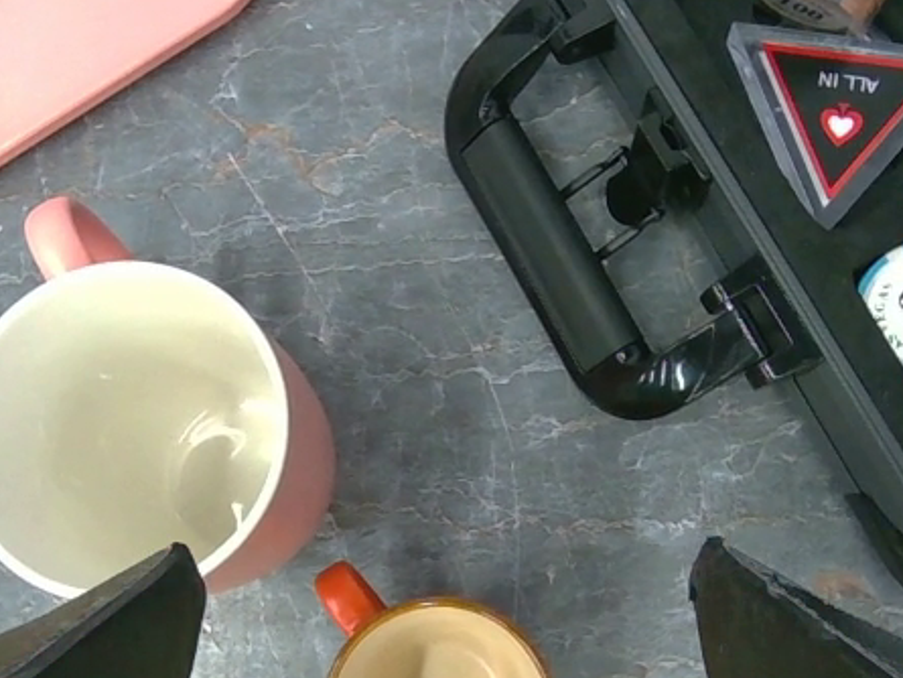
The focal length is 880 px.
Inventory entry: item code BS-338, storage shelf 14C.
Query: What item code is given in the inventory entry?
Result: The item code is BS-338.
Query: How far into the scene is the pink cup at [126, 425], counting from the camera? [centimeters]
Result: 26.9 cm
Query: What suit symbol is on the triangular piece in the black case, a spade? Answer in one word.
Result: Heart
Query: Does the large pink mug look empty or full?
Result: It looks empty
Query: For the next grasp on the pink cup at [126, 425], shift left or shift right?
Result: left
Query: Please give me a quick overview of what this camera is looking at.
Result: A large pink mug and a smaller orange-handled cup sit on a grey, marble-patterned surface, with part of a flat pink object in the top left corner. On the right is a black case with a carrying handle, holding a triangular ALL IN piece and part of a round chip. Two dark gripper fingers reach in from the bottom edge.
